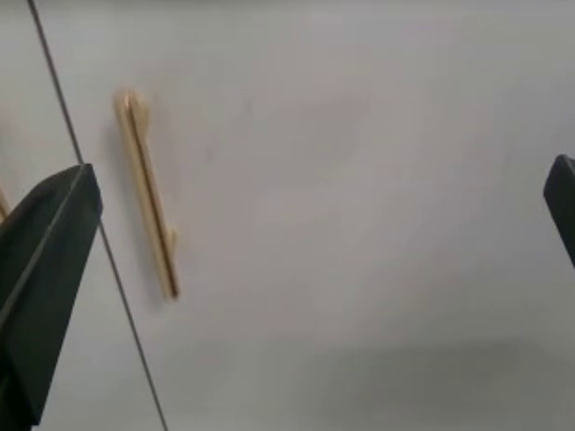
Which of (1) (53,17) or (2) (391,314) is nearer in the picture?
(1) (53,17)

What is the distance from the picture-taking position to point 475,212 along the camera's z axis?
37.9 centimetres

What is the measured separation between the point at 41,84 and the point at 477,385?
1.447 feet

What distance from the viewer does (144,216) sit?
331 mm

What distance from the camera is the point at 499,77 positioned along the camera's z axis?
12.03 inches

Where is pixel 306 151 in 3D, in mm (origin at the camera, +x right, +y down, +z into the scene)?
(10, -35, 334)

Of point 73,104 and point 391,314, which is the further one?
point 391,314

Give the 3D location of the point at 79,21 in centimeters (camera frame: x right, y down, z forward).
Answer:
(-9.4, -8.8, 26.9)

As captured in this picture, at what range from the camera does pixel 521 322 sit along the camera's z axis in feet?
1.546

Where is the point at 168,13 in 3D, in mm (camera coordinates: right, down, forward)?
(-53, -90, 269)

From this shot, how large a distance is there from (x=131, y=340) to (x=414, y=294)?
216 millimetres

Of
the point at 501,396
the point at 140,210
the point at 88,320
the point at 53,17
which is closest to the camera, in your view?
the point at 53,17

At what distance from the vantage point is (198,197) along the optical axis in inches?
13.98

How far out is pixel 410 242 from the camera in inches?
15.58

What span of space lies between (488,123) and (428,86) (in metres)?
0.045

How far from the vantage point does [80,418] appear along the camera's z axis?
54.9cm

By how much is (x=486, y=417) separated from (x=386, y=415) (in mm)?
102

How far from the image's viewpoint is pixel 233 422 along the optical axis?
57.3 cm

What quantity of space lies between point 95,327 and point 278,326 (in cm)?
13.5

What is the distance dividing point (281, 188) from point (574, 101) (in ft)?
0.542

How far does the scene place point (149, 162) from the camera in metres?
0.310

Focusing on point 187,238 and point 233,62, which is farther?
point 187,238

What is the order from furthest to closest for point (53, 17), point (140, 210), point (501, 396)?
point (501, 396), point (140, 210), point (53, 17)
